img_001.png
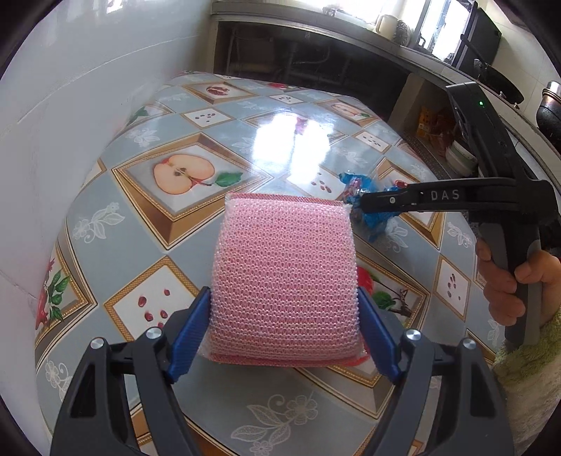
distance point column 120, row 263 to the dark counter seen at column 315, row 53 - 142.6 centimeters.
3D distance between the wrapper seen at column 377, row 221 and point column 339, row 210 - 8.3 centimeters.
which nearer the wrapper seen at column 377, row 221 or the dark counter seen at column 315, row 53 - The wrapper.
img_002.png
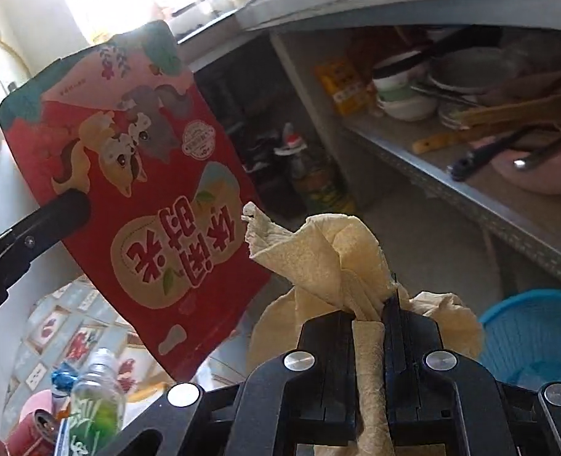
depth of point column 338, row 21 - 49.0 centimeters.
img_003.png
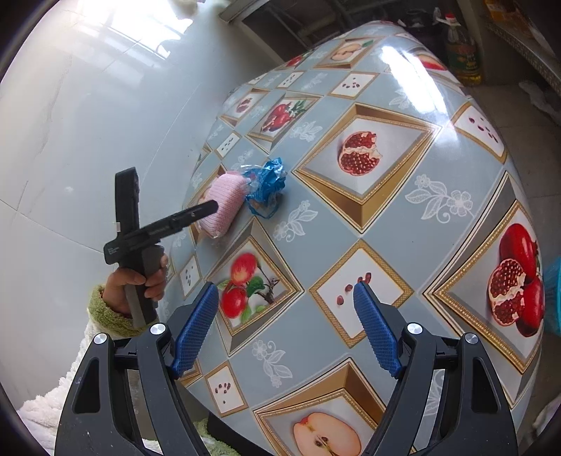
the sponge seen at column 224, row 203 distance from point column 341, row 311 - 21.6 centimeters.
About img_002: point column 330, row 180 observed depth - 120.7 centimeters.
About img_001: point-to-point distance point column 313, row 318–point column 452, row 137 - 121.1 centimeters.
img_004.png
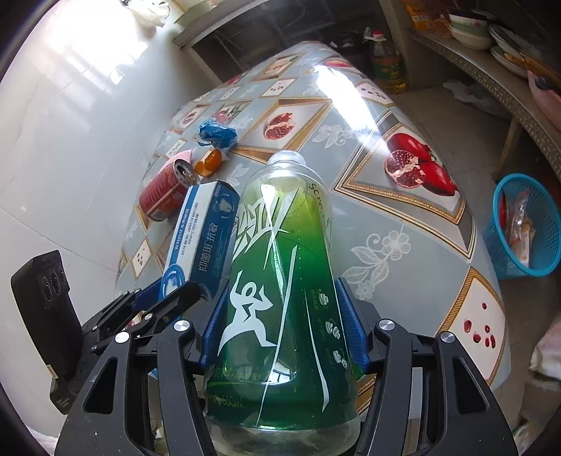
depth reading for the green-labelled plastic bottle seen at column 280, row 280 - 9.0 centimeters.
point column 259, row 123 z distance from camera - 31.7 centimeters.
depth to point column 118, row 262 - 40.9 centimeters.
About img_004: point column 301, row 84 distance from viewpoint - 31.7 centimeters.
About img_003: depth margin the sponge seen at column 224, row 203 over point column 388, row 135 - 10.5 centimeters.
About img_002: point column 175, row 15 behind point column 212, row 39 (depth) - 35.2 centimeters.
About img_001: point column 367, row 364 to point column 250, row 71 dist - 161.0 centimeters.
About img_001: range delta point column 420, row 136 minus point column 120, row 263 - 69.4 centimeters.
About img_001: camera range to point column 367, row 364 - 13.1 centimeters.
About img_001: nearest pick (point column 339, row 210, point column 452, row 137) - Point column 339, row 210.
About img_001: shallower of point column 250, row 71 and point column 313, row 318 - Point column 313, row 318.
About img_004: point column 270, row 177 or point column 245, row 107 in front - Point column 270, row 177.
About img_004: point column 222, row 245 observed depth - 18.0 centimeters.
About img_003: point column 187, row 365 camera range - 6.7 centimeters.
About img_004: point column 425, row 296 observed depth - 11.8 centimeters.
